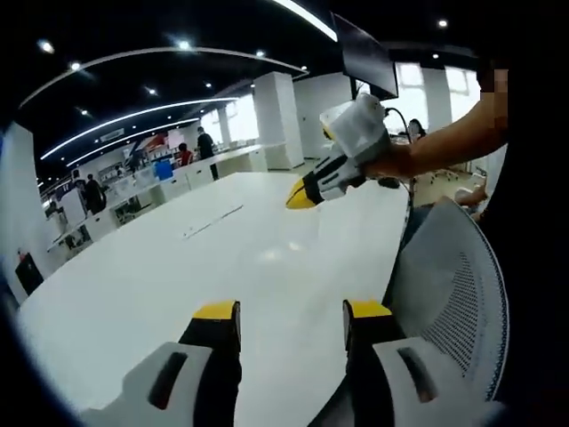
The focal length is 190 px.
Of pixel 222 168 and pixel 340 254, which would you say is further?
pixel 222 168

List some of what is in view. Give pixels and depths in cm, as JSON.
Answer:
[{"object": "table", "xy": [160, 285], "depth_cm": 36.1}]

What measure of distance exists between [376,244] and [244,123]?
5.398 m

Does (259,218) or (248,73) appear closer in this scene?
(259,218)

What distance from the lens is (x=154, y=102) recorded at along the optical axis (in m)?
3.446

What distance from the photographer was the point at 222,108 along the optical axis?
496.1 cm

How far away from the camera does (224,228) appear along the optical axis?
1.969ft

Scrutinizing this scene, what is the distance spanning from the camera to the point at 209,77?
3.462m

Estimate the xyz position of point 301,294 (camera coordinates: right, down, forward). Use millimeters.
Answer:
(21, 145, 319)

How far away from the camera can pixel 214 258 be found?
45.2cm

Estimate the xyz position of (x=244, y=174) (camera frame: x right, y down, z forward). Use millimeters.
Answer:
(-325, -285, 1311)

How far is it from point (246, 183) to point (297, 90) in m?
4.897

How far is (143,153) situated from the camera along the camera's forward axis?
412.9cm

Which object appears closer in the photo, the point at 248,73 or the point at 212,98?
the point at 248,73

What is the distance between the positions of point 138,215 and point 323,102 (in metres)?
5.429

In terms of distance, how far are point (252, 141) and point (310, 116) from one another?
5.737 feet

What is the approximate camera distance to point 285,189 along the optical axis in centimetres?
86.3

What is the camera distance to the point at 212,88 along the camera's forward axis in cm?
405.8
